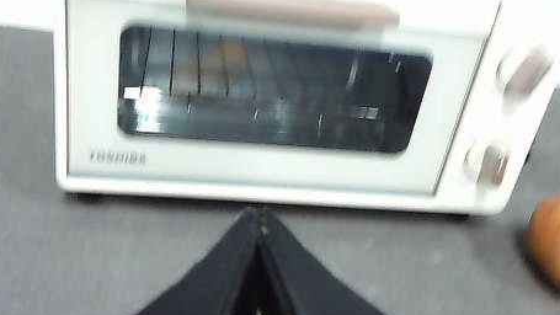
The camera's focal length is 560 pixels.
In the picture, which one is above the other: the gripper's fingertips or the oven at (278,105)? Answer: the oven at (278,105)
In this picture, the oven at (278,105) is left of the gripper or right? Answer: right
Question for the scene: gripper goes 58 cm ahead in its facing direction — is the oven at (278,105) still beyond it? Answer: no
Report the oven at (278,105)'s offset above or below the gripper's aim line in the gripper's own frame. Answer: 6.7 cm down
